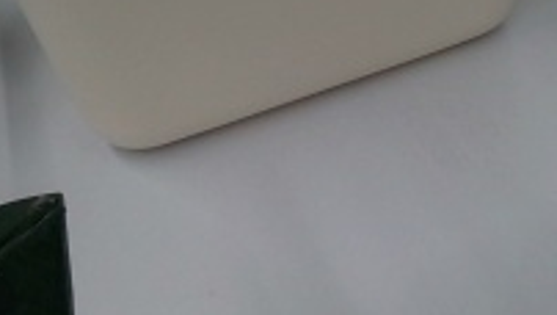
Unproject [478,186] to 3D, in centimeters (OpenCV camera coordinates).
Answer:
(9.0, 1.3, 26.5)

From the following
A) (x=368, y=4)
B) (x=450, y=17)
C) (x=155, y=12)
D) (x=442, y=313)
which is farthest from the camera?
(x=450, y=17)

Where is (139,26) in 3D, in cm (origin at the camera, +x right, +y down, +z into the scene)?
(-5.6, -5.3, 24.7)

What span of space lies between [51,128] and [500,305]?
24.3 centimetres

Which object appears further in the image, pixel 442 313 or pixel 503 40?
pixel 503 40

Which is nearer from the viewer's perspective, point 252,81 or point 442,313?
point 442,313

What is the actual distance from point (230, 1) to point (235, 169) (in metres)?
0.080

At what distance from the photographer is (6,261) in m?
0.072

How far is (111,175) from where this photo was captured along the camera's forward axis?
29.9 cm

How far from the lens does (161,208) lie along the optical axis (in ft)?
0.917

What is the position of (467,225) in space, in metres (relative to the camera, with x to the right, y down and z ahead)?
(0.080, 0.029, 0.251)

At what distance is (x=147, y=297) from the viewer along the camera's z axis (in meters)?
0.248

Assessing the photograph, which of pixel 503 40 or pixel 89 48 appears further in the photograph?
pixel 503 40

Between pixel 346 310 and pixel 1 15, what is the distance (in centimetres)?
32.4

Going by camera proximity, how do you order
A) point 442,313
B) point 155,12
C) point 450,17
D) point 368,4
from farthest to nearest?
1. point 450,17
2. point 368,4
3. point 155,12
4. point 442,313

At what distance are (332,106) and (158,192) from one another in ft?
0.323

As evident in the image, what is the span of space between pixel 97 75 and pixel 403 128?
0.475 ft

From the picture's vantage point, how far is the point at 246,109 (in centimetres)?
29.9

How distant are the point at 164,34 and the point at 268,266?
10.6 centimetres

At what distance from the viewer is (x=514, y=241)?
242mm

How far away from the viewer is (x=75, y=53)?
9.89 inches

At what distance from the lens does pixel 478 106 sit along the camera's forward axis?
0.981ft

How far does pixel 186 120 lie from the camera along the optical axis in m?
0.290
